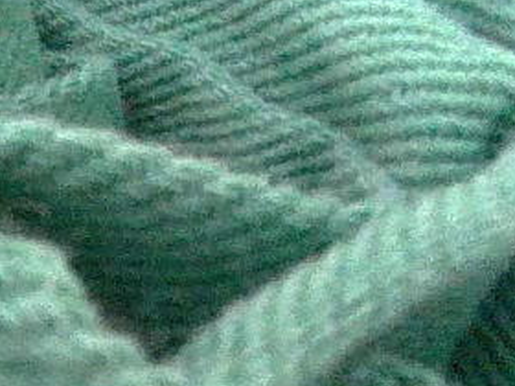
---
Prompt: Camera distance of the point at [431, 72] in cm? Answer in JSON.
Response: {"answer_cm": 9.1}

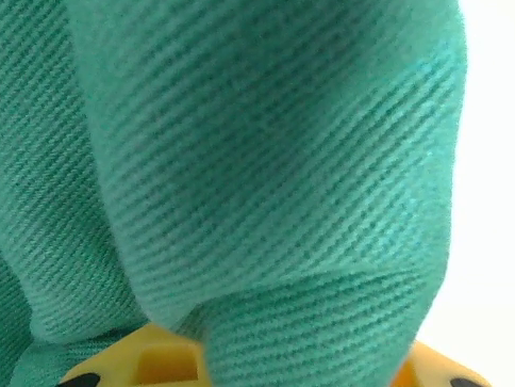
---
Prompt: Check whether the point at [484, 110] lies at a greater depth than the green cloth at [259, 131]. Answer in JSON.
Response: {"answer": true}

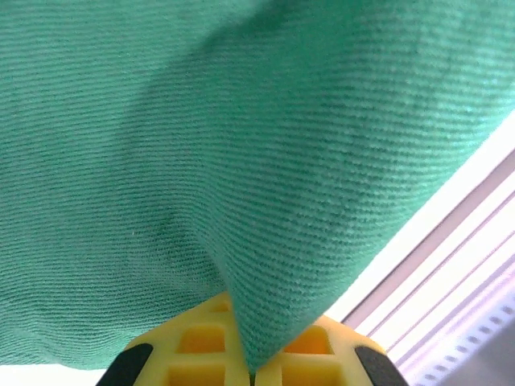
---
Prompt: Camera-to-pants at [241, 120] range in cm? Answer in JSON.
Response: {"answer_cm": 8.3}

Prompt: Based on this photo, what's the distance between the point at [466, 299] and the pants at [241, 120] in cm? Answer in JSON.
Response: {"answer_cm": 20.1}

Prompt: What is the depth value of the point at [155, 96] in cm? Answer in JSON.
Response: {"answer_cm": 9.9}

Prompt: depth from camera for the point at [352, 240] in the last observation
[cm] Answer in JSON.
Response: {"answer_cm": 6.5}

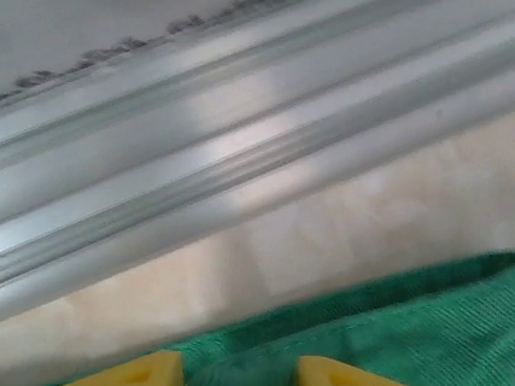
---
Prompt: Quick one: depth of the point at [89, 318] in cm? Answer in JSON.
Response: {"answer_cm": 14.0}

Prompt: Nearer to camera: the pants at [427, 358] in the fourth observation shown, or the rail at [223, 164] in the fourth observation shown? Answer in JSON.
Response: {"answer": "pants"}

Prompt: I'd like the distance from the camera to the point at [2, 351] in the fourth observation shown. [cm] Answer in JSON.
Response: {"answer_cm": 13.4}

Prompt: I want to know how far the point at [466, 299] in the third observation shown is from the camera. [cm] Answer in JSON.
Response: {"answer_cm": 20.0}

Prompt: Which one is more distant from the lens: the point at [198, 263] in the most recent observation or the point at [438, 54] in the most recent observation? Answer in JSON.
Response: {"answer": "point at [438, 54] in the most recent observation"}

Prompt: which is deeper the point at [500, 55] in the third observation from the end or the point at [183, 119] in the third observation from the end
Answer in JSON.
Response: {"answer": "point at [500, 55] in the third observation from the end"}

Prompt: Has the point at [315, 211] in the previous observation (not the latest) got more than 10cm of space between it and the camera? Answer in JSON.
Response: {"answer": false}

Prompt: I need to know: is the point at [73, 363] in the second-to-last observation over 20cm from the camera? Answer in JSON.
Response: {"answer": false}

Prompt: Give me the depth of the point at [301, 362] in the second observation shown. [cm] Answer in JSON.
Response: {"answer_cm": 5.4}

